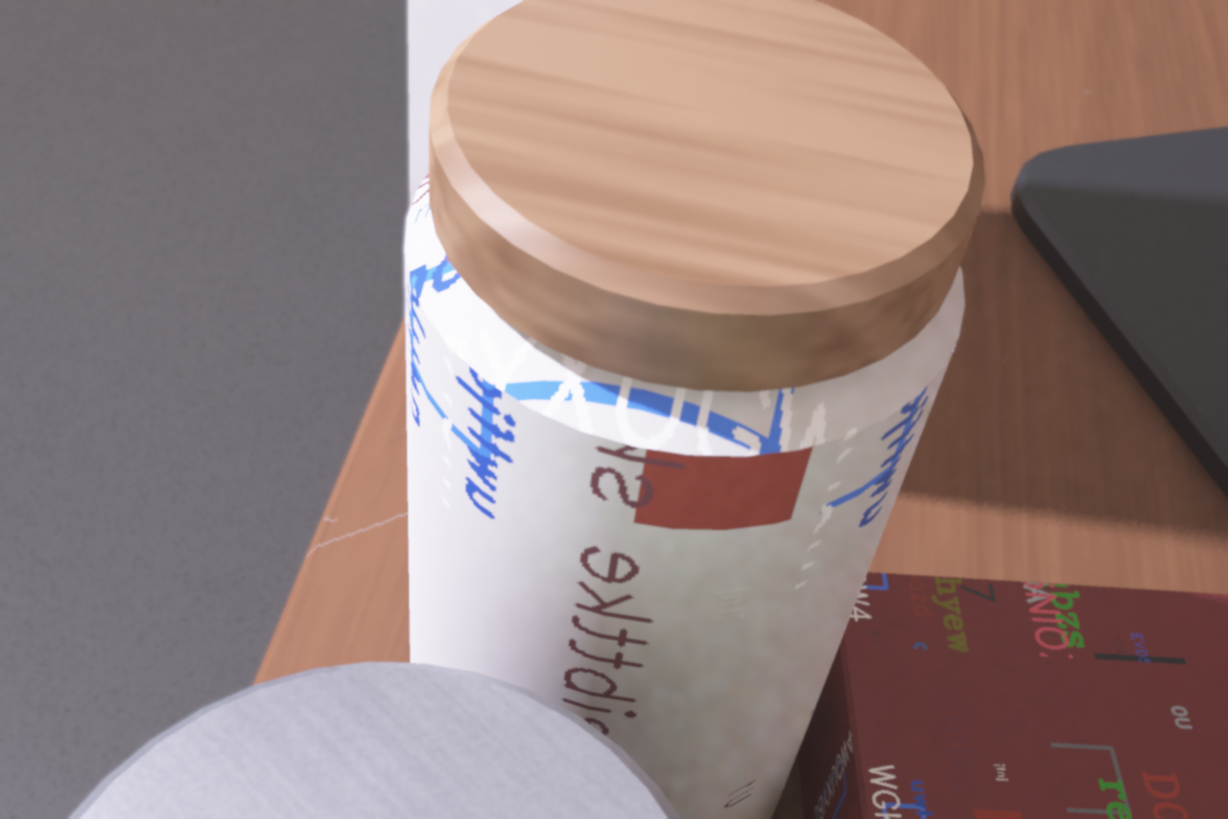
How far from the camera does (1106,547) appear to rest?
30.7 centimetres

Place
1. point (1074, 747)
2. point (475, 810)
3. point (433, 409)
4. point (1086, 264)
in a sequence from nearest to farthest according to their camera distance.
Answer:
point (475, 810)
point (433, 409)
point (1074, 747)
point (1086, 264)

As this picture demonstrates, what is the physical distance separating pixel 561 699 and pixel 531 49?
8.5cm

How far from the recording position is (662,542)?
0.521 feet

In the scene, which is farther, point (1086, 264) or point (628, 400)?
point (1086, 264)

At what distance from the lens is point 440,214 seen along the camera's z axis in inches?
6.02

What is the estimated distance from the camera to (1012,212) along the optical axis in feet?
1.258

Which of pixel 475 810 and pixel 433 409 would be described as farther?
pixel 433 409

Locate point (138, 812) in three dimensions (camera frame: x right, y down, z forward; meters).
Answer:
(-0.048, 0.041, 0.141)

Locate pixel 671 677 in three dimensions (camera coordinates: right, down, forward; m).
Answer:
(0.007, 0.035, 0.180)

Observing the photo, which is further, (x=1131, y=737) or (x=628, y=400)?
(x=1131, y=737)

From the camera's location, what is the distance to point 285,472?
3.574 feet

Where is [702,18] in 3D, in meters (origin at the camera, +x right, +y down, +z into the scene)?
(0.011, -0.048, 0.170)

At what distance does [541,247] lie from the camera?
0.139 metres

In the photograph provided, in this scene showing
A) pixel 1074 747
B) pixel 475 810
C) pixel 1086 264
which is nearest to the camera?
pixel 475 810

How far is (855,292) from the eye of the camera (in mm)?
140

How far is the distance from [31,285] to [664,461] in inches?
46.35

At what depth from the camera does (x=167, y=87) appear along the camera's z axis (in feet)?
4.653

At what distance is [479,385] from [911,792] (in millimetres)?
108

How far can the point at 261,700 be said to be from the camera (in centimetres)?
15.1

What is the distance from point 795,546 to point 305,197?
3.999ft

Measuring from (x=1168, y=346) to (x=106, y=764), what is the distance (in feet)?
2.545

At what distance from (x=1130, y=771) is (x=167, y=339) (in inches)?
41.87
